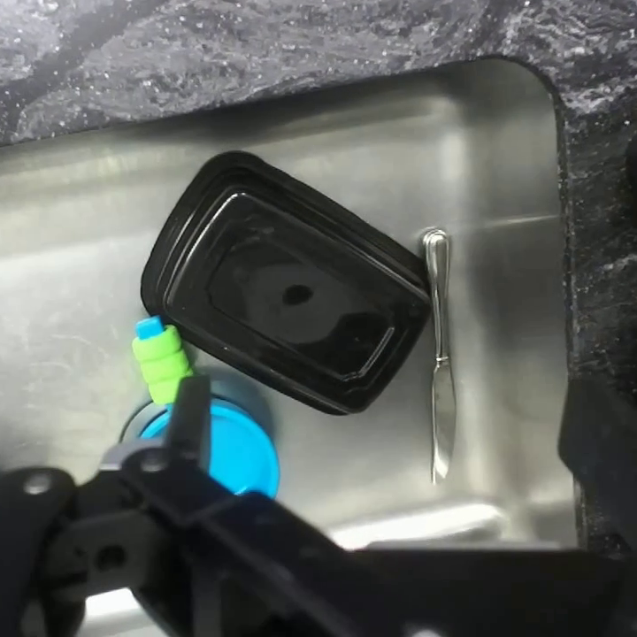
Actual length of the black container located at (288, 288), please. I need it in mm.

206 mm

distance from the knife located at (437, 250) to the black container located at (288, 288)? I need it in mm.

133 mm

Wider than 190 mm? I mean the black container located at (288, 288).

no

